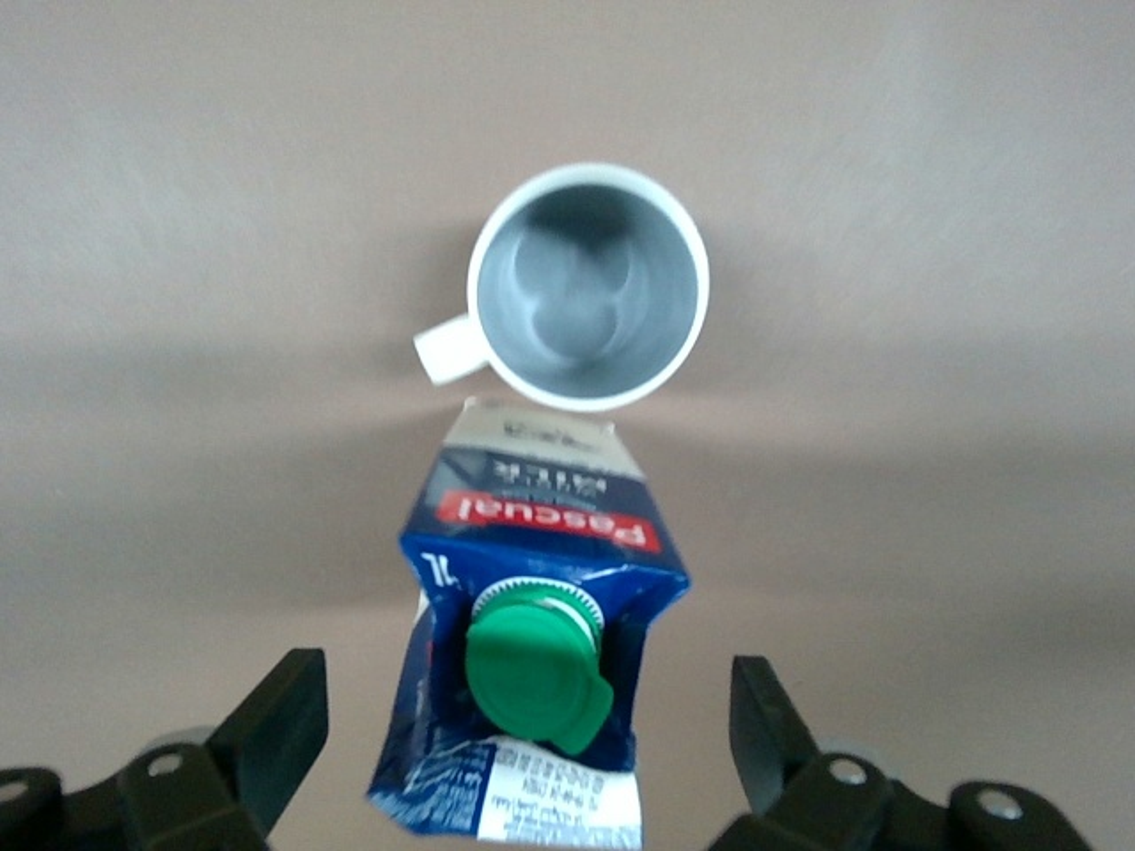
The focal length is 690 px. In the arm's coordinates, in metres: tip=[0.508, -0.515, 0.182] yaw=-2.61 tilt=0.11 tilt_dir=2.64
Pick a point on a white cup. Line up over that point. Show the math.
White cup: pixel (589, 266)
Going straight down, the gripper lands at: (529, 692)
Offset right in the picture ≈ 0.031 m
Offset up in the picture ≈ 0.108 m
Picture right, in the arm's axes = (cos(yaw), sin(yaw)) = (cos(-2.61), sin(-2.61)) = (-0.862, -0.507)
Picture up, in the arm's axes = (-sin(yaw), cos(yaw)) = (0.507, -0.862)
Move = offset right × picture right + offset up × picture up = 0.031 × (-0.862, -0.507) + 0.108 × (0.507, -0.862) = (0.028, -0.109) m
New position = tip + move = (0.508, -0.515) + (0.028, -0.109) = (0.536, -0.624) m
Length of the move = √(0.028² + (-0.109)²) = 0.113 m
Lined up to begin with (within 0.02 m)? 0.113 ≥ 0.02, so no
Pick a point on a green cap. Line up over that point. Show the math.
Green cap: pixel (534, 637)
Going straight down, the gripper lands at: (529, 692)
Offset right in the picture ≈ 0.001 m
Offset up in the picture ≈ 0.018 m
Picture right, in the arm's axes = (cos(yaw), sin(yaw)) = (cos(-2.61), sin(-2.61)) = (-0.862, -0.507)
Picture up, in the arm's axes = (-sin(yaw), cos(yaw)) = (0.507, -0.862)
Move = offset right × picture right + offset up × picture up = 0.001 × (-0.862, -0.507) + 0.018 × (0.507, -0.862) = (0.008, -0.016) m
New position = tip + move = (0.508, -0.515) + (0.008, -0.016) = (0.516, -0.531) m
Length of the move = √(0.008² + (-0.016)²) = 0.018 m
Lined up to begin with (within 0.02 m)? 0.018 < 0.02, so yes
